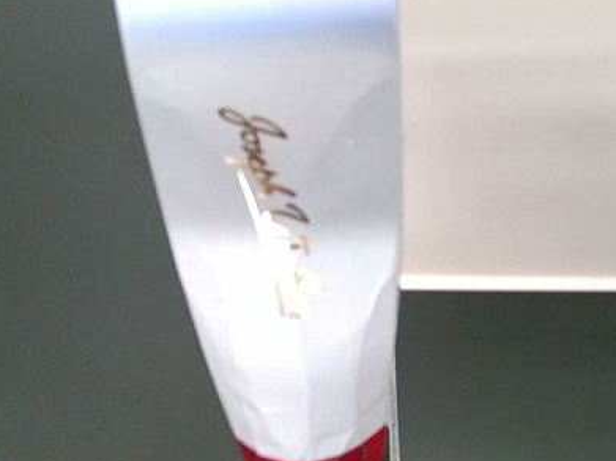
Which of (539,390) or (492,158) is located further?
(539,390)

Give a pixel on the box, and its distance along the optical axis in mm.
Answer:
(276,180), 77 mm

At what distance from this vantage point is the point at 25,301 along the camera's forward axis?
0.54 meters

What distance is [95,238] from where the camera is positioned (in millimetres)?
506

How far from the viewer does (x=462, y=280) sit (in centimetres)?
48.1

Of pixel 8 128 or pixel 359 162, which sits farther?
pixel 8 128

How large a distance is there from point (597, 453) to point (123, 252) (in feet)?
1.48

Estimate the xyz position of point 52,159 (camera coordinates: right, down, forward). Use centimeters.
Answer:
(-18.9, -5.3, 48.1)

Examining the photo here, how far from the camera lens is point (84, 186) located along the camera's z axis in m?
0.49

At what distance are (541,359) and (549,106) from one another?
0.21m

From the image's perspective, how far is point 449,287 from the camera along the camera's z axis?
484 mm

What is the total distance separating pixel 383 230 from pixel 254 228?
1.7 centimetres

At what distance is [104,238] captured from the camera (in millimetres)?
506

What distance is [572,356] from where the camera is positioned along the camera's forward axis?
492 millimetres

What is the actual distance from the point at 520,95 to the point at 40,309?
424 millimetres

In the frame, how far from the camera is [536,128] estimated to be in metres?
0.43

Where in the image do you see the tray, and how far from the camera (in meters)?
(591,136), 0.424 meters

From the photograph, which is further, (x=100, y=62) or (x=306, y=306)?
(x=100, y=62)

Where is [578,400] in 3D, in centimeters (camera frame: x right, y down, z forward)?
(23.7, 14.9, 50.6)
